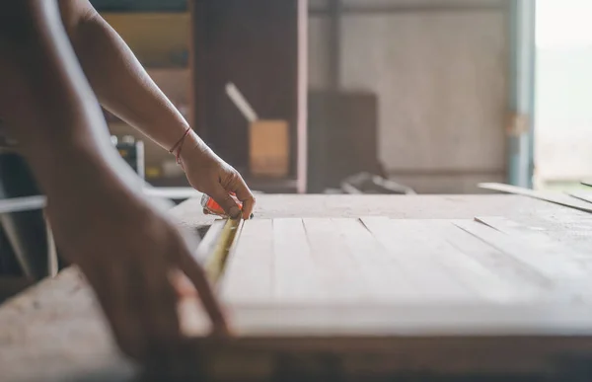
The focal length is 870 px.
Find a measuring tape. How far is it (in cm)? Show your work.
Pixel: (218, 247)
Edges: (207, 276), (230, 219)
Size in pixels = √((230 − 207)² + (276 − 219)²) = 61 px
Physical size ≈ 8.7 cm
Distance from the camera = focal length × physical size / size in pixels = 870 × 8.7 / 61 = 124.1 cm
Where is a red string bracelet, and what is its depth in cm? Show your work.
Pixel: (180, 146)
Edges: (175, 159), (187, 127)
Size in pixels = √((187 − 175)² + (159 − 127)²) = 34 px
Physical size ≈ 6.3 cm
Distance from the camera = focal length × physical size / size in pixels = 870 × 6.3 / 34 = 161.2 cm
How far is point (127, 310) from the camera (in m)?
0.860
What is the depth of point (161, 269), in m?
0.872
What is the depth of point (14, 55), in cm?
95.2
